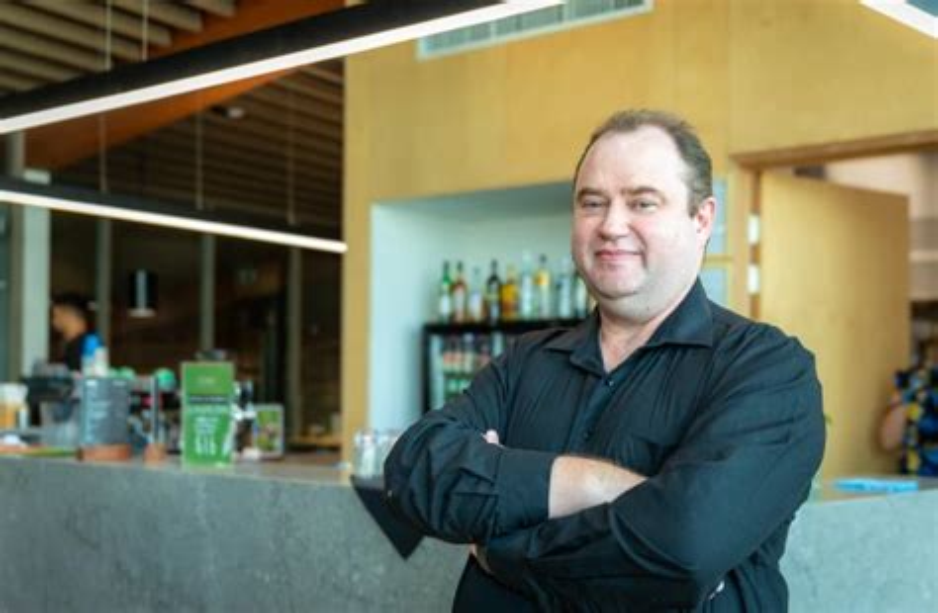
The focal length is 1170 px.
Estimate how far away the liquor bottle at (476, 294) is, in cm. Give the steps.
Endpoints: (475, 266), (475, 321)
Actual span ≈ 28.0 cm
Span in pixels = 321 - 266 = 55 px
Depth = focal length × actual span / span in pixels = 1170 × 28.0 / 55 = 595.6 cm
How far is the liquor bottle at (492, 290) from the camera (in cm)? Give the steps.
Endpoints: (493, 259), (492, 322)
Actual span ≈ 31.9 cm
Span in pixels = √((493 - 492)² + (322 - 259)²) = 63 px
Depth = focal length × actual span / span in pixels = 1170 × 31.9 / 63 = 592.4 cm
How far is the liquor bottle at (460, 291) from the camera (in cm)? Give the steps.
Endpoints: (459, 260), (459, 322)
Actual span ≈ 31.9 cm
Span in pixels = 322 - 260 = 62 px
Depth = focal length × actual span / span in pixels = 1170 × 31.9 / 62 = 602.0 cm
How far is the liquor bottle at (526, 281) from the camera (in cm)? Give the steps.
Endpoints: (526, 252), (526, 319)
Actual span ≈ 32.9 cm
Span in pixels = 319 - 252 = 67 px
Depth = focal length × actual span / span in pixels = 1170 × 32.9 / 67 = 574.5 cm
